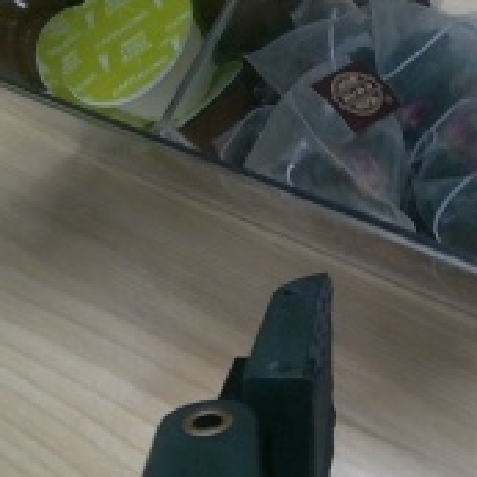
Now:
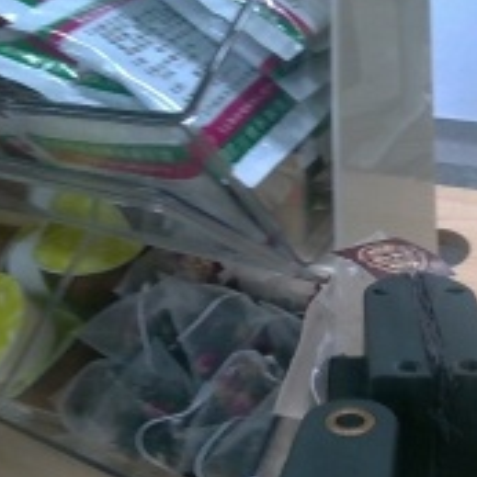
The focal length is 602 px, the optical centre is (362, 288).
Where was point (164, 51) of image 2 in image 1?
out of view
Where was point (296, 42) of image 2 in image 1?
out of view
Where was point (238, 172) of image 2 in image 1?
out of view
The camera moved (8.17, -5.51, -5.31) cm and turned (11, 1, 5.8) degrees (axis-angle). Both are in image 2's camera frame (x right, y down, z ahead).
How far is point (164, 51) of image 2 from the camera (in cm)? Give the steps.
Match in image 1: out of view, so can't triangulate
Estimated depth ≈ 17.5 cm
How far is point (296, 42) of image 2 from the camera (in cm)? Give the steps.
Match in image 1: out of view, so can't triangulate
Estimated depth ≈ 17.3 cm
